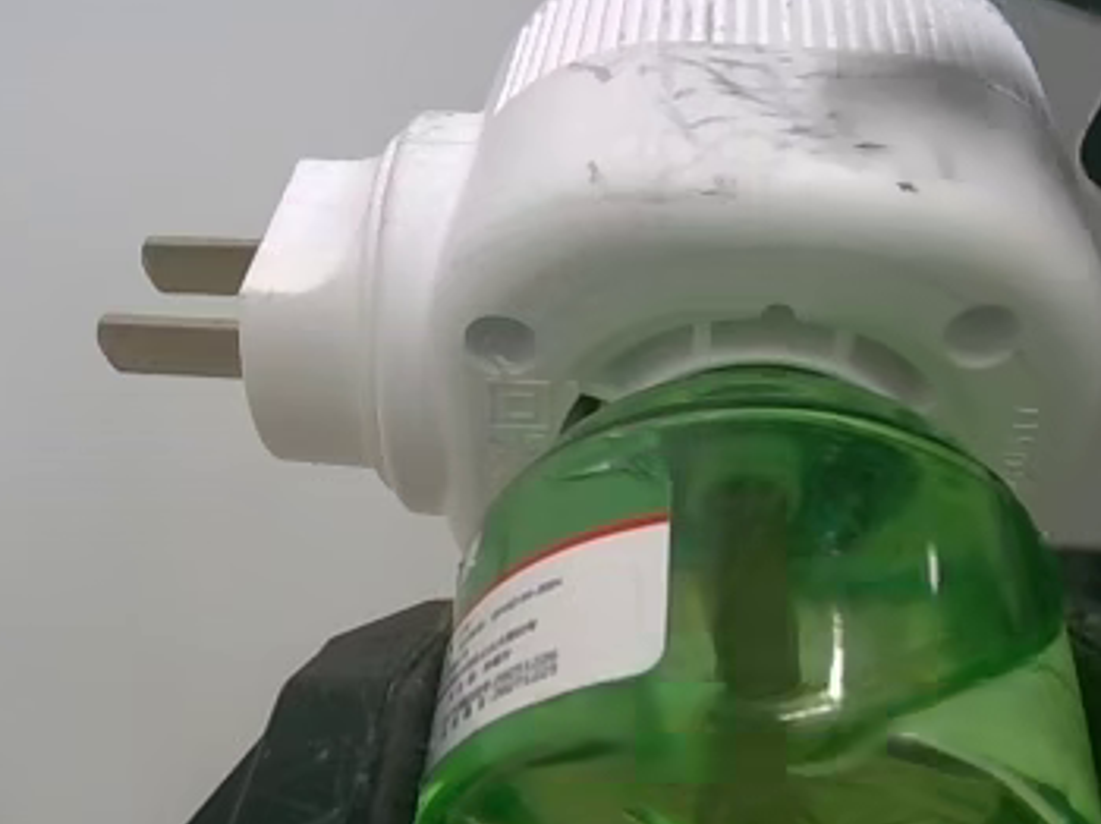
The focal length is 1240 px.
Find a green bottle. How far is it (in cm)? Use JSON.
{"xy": [765, 781], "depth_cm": 6.6}
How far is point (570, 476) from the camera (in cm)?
7.8
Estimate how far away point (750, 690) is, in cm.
6.5
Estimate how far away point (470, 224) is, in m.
0.090
